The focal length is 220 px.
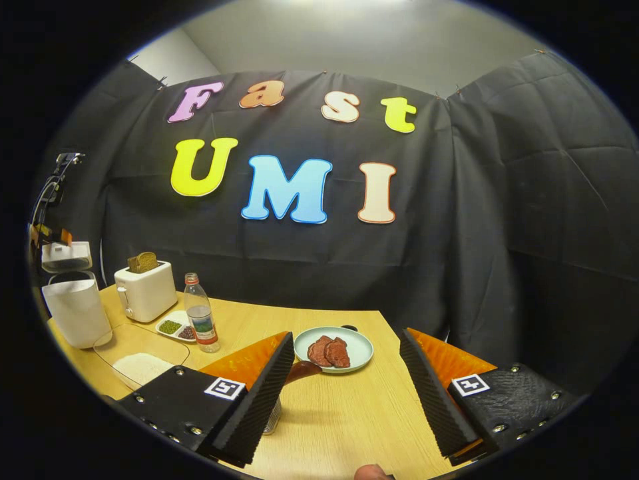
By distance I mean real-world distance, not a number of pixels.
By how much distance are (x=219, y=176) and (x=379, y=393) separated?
100.4 cm

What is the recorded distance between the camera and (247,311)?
682 millimetres

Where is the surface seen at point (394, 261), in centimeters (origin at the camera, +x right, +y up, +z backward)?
(30.8, -9.9, -84.3)

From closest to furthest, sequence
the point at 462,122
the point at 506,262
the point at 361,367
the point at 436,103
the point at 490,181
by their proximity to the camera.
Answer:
the point at 361,367, the point at 506,262, the point at 490,181, the point at 462,122, the point at 436,103

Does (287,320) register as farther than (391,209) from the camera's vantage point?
No

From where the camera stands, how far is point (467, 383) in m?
0.053

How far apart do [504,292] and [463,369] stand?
0.715 metres

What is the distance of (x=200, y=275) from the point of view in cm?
84.7

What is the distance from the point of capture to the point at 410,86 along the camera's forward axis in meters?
0.860

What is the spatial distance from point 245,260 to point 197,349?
0.484 m

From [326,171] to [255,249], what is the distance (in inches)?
17.93

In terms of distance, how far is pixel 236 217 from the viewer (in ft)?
2.756

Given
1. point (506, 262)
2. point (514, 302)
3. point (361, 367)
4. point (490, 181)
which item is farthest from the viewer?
point (490, 181)

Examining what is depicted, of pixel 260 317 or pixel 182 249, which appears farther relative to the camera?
pixel 182 249

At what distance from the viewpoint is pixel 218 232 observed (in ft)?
2.760

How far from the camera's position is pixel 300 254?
0.843 m

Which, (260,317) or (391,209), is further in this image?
(391,209)

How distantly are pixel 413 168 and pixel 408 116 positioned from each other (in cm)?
35.3

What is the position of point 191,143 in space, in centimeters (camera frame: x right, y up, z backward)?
(-63.3, 52.0, -79.1)

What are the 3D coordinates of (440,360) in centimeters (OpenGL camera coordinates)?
(6.3, -7.5, -8.5)

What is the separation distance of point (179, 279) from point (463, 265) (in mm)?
1238

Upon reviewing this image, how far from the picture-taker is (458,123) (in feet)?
2.537

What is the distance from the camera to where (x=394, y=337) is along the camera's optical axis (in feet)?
1.799
